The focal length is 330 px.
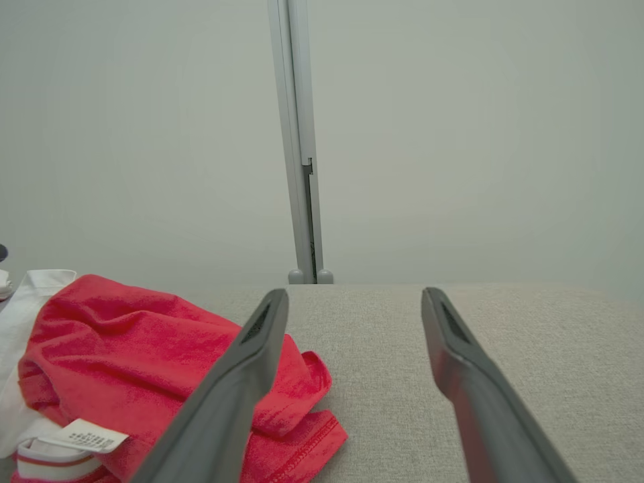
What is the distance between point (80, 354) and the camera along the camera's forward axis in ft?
0.674

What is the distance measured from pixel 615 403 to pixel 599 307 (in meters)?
0.191

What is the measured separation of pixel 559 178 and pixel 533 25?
31.1 centimetres

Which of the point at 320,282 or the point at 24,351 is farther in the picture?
the point at 320,282

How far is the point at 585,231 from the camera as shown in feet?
2.361

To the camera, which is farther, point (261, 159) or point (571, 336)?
point (261, 159)

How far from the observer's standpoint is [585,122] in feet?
2.079

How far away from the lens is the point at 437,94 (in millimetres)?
648

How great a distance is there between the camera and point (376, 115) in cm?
67.6

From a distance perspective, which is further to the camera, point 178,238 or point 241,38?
point 178,238

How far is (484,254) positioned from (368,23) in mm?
554

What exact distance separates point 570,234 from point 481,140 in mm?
315

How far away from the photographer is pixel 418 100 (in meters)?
0.656

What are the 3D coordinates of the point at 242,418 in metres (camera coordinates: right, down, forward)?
(-0.016, 0.036, 0.069)

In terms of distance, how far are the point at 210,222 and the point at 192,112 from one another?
0.809ft

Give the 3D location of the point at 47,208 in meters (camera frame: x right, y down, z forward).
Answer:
(-0.673, -0.081, 0.847)

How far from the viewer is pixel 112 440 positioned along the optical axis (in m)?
0.157

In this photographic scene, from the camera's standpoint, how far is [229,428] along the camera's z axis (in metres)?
0.063

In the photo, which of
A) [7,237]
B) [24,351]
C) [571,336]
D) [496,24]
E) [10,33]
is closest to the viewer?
[24,351]

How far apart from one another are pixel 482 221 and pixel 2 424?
31.02 inches

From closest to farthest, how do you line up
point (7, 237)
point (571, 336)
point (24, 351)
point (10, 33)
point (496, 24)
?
1. point (24, 351)
2. point (571, 336)
3. point (496, 24)
4. point (10, 33)
5. point (7, 237)

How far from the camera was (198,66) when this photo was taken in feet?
2.223

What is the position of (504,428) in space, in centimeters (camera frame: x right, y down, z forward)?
(3.4, 3.6, 6.0)
